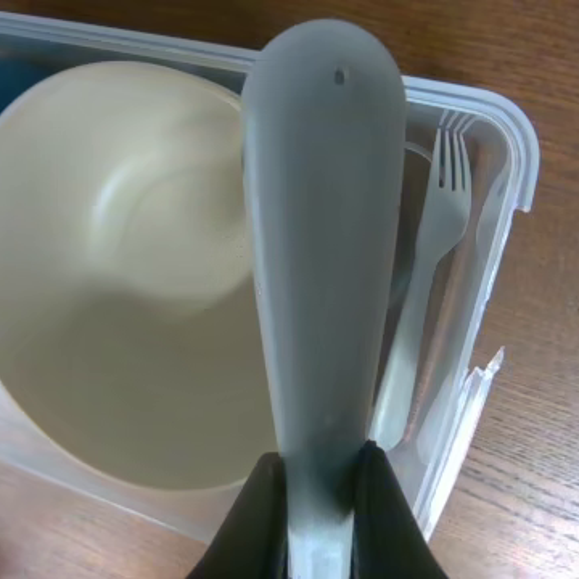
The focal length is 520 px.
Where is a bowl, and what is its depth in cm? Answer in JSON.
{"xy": [105, 256], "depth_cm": 26.1}
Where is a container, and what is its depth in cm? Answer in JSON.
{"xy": [44, 34], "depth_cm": 18.8}
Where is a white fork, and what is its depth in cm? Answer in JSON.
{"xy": [447, 193], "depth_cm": 24.2}
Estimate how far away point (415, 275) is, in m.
0.26
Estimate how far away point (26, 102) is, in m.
0.20
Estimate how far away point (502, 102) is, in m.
0.14
